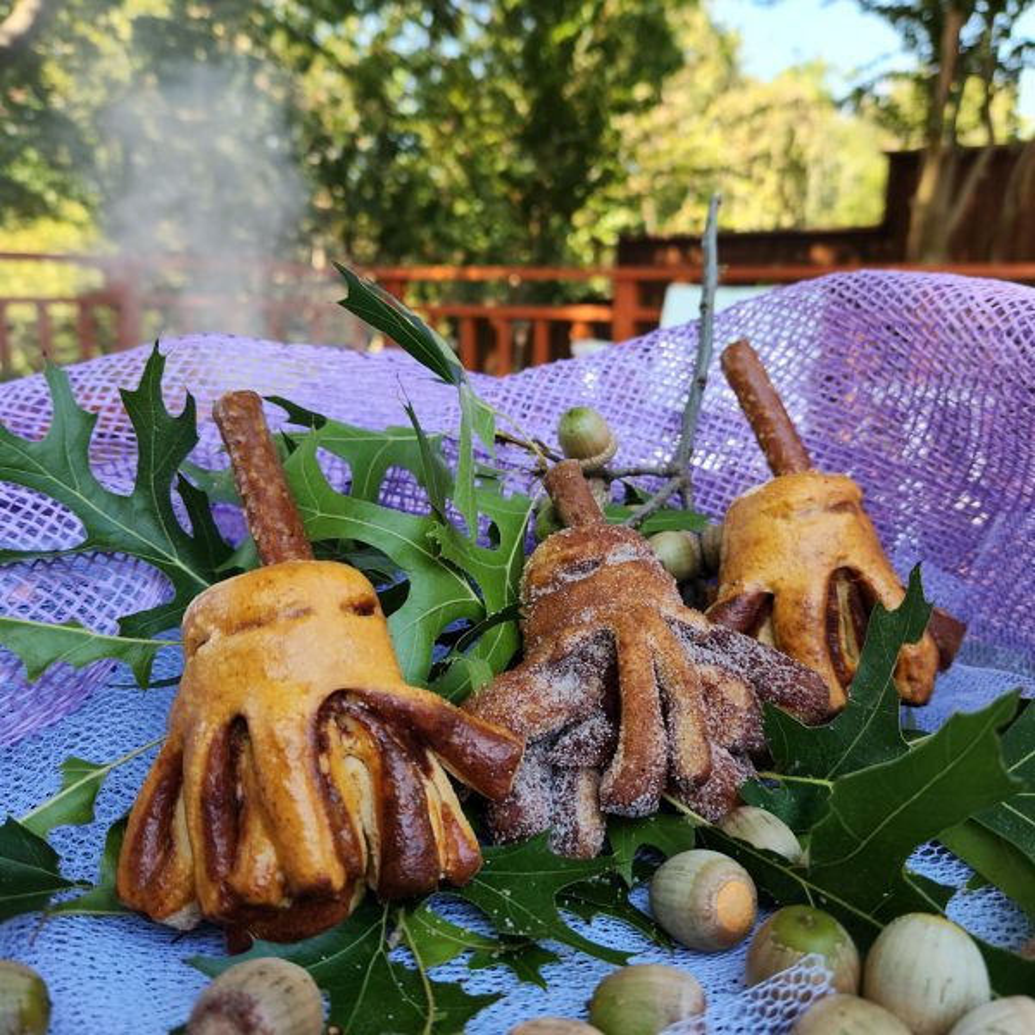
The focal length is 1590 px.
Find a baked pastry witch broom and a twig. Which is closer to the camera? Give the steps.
Baked pastry witch broom: pixel (299, 744), depth ≈ 30.0 cm
Twig: pixel (697, 383), depth ≈ 44.8 cm
Comparison: 30.0 < 44.8
Closer to the camera: baked pastry witch broom
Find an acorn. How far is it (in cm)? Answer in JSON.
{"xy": [259, 1001], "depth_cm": 27.7}
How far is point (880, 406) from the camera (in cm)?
45.4
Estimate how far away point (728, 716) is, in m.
0.340
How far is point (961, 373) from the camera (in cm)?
43.0
